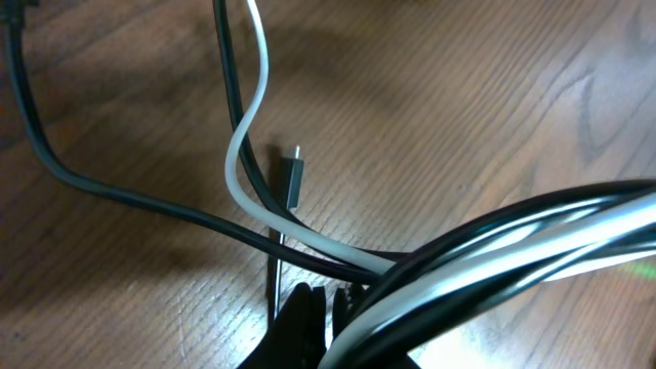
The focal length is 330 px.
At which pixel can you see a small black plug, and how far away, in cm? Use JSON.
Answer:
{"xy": [294, 174], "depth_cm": 15.3}

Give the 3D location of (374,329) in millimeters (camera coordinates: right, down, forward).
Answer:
(9, 28, 65)

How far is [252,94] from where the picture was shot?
15.0 centimetres

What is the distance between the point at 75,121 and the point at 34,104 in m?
0.014

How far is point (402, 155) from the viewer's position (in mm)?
176

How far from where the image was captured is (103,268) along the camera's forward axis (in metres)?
0.129

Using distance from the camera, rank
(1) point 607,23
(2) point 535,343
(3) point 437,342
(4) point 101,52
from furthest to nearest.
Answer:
(1) point 607,23 > (2) point 535,343 > (3) point 437,342 > (4) point 101,52

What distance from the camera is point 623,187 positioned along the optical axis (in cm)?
6.1

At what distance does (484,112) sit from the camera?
19.6 cm

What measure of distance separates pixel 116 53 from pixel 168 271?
0.090 meters

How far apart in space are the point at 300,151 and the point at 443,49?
0.335 ft

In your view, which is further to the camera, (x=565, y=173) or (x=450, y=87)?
(x=565, y=173)

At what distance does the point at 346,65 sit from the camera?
0.166 metres

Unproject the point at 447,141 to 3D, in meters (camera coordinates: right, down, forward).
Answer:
(0.066, -0.024, 0.187)

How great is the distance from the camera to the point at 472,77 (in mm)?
193

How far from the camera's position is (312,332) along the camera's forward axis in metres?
0.078

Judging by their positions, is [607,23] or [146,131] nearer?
[146,131]

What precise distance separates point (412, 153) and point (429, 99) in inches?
1.25
